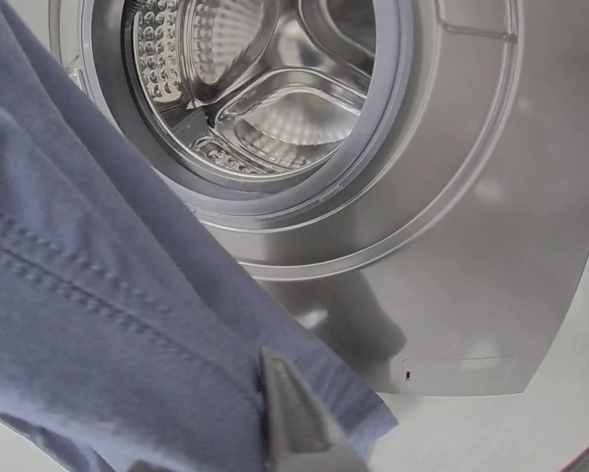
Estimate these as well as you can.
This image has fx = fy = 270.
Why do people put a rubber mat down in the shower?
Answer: To avoid slipping
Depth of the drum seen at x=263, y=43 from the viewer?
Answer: Approximately 40.7 cm.
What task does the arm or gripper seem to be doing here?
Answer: It seems to be moving a blue garment into or out of a washing machine.
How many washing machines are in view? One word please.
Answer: One
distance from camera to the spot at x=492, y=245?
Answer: Approximately 19.5 cm.
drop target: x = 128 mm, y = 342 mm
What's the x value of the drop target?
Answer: 128 mm
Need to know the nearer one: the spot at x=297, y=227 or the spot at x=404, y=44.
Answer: The spot at x=404, y=44.
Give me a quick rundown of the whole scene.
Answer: A silver-gray front-loading washing machine fills most of the view, with its round opening showing a shiny metal drum. A blue piece of fabric with stitched seams hangs across the left side, and a dark gray gripper finger is at the bottom. The floor around the machine looks pale.
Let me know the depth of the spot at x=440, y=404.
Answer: Approximately 33.6 cm.
